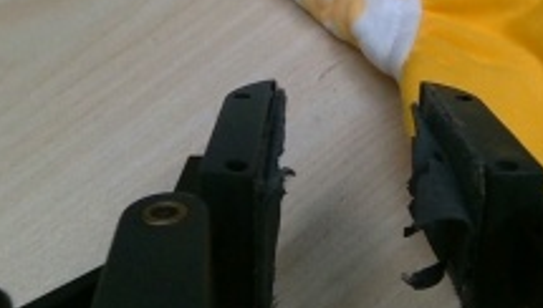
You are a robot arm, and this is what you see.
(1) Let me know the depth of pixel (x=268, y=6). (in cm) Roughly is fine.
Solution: About 15 cm
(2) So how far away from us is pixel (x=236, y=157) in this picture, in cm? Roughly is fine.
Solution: About 8 cm
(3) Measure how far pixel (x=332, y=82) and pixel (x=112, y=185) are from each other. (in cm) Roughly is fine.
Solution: About 6 cm
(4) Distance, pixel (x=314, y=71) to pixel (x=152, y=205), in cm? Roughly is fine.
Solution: About 8 cm
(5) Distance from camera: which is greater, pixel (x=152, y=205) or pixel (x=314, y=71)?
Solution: Pixel (x=314, y=71)
